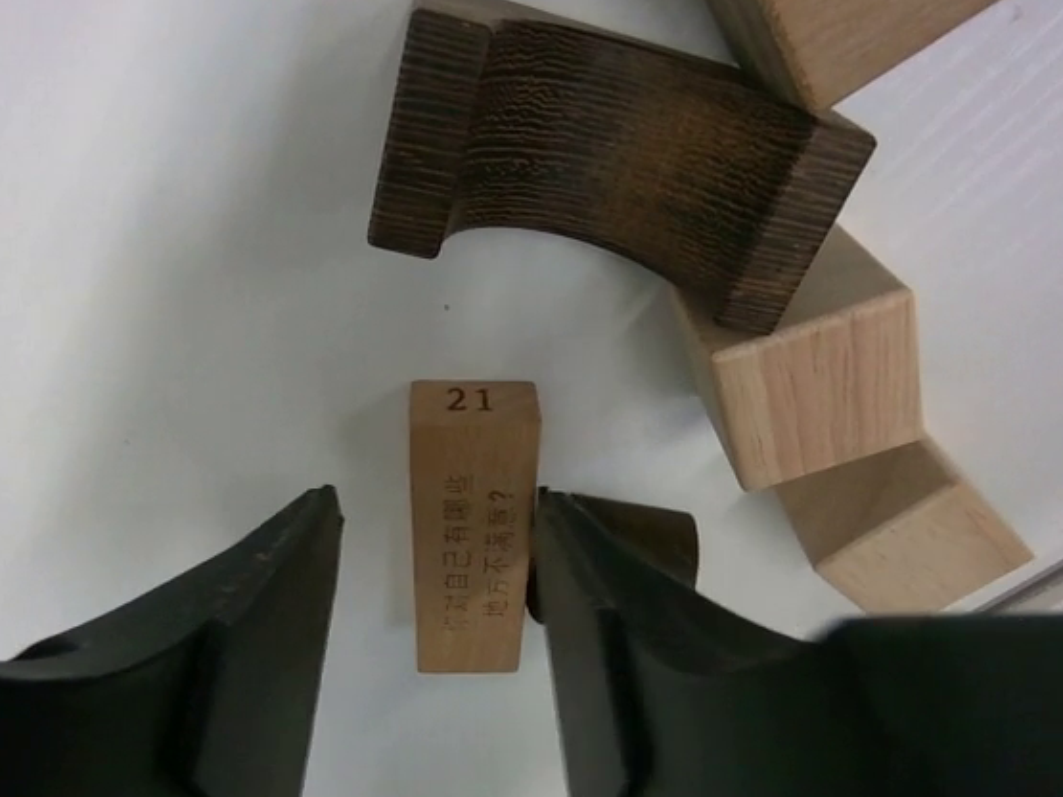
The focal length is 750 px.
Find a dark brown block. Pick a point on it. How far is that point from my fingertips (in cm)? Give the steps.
Where the fingertips would meet: at (432, 506), depth ≈ 14.9 cm
Dark brown block: at (546, 123), depth ≈ 10.5 cm
Ahead = object depth − fingertip depth = 10.5 − 14.9 = -4.4 cm
Right of the fingertips ≈ 1.8 cm
Down from the fingertips ≈ -5.9 cm
Distance = √(ahead² + right² + down²) = √((-4.4)² + 1.8² + (-5.9)²) = 7.6 cm
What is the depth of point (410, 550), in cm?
17.4
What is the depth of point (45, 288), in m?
0.134
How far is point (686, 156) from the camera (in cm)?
10.6
